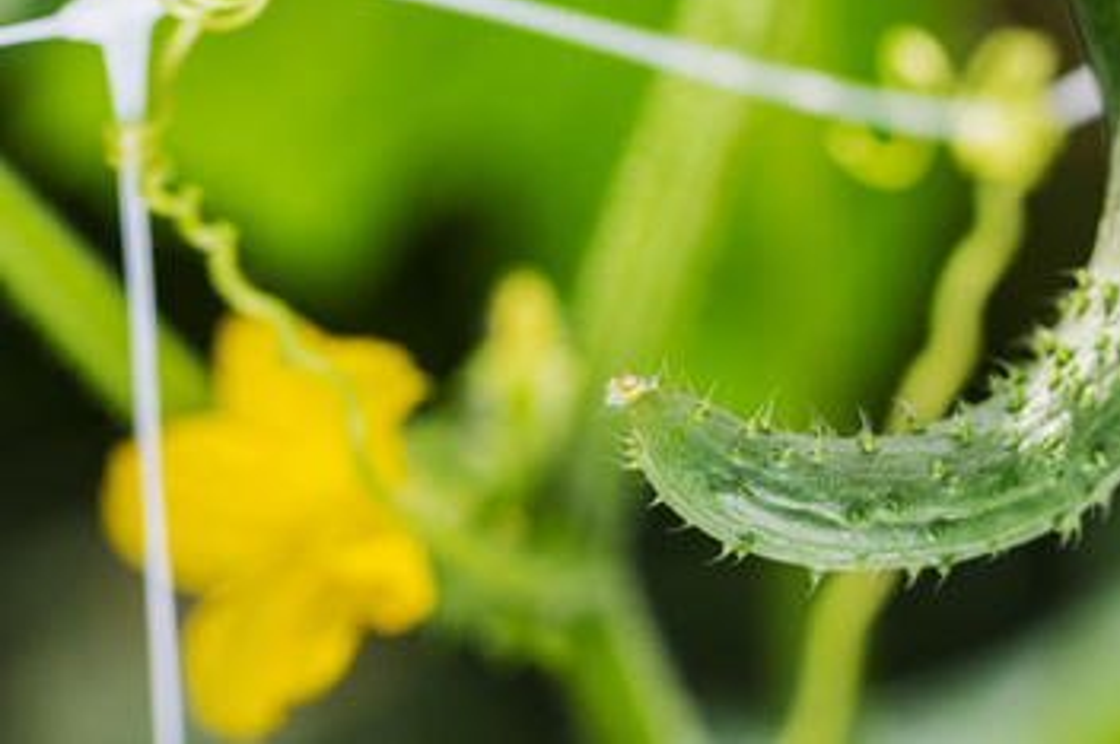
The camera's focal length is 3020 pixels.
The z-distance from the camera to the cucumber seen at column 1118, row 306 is 30.8 cm.
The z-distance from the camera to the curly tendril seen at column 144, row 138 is 34.2 cm.
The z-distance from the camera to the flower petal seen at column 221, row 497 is 36.7 cm.
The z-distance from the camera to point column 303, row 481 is 37.3 cm.
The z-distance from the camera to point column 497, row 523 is 40.1 cm.
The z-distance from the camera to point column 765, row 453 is 27.7 cm.
